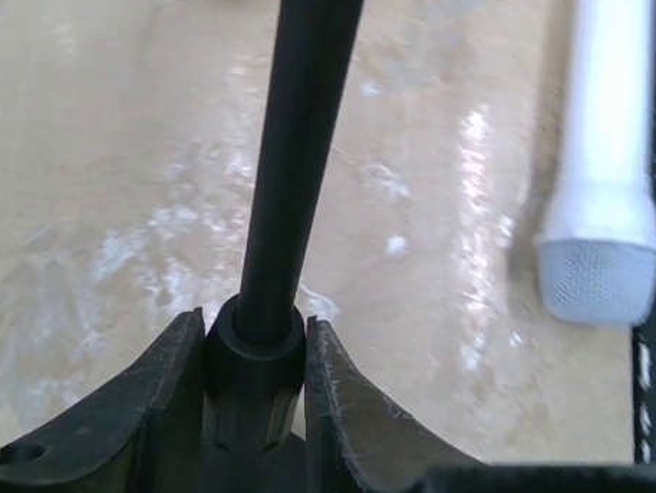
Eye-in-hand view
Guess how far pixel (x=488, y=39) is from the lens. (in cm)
30.3 cm
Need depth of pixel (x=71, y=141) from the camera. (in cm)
28.9 cm
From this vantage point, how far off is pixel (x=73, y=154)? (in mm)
289 mm
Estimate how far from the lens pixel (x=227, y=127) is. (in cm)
29.3 cm
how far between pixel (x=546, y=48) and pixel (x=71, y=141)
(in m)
0.235 m
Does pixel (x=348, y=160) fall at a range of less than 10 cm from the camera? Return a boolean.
false
